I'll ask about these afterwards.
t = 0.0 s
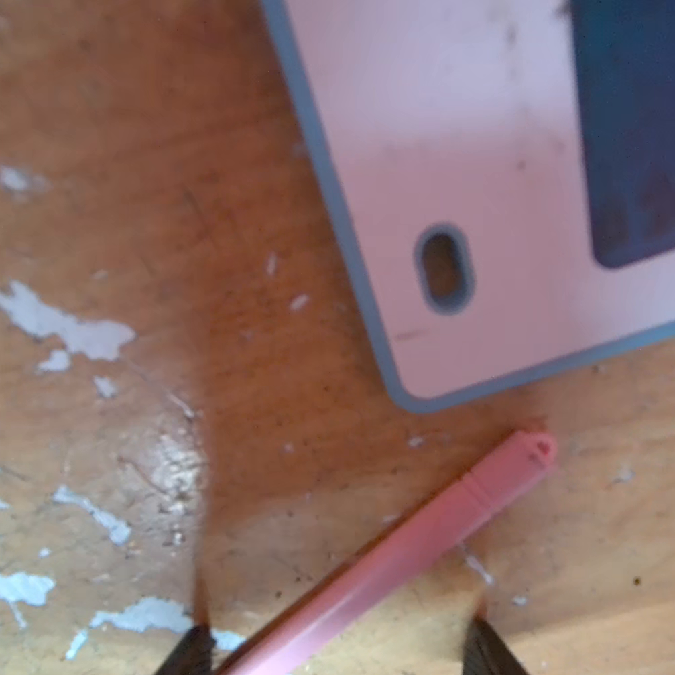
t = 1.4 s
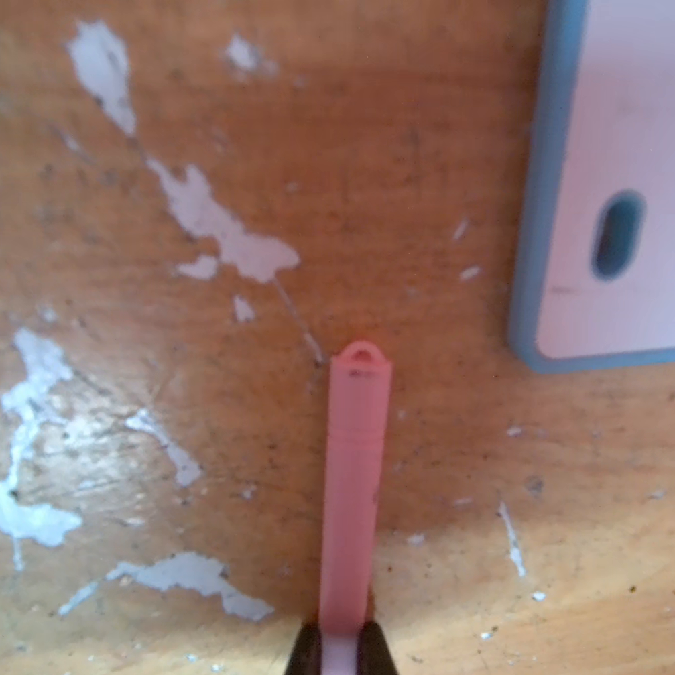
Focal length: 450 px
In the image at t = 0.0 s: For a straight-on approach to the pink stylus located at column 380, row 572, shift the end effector 1 centimetre right and 2 centimetres up.
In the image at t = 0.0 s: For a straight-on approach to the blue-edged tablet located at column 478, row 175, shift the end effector 2 centimetres right and 9 centimetres up.
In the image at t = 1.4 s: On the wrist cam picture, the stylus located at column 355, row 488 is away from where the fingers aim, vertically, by 4 centimetres up.
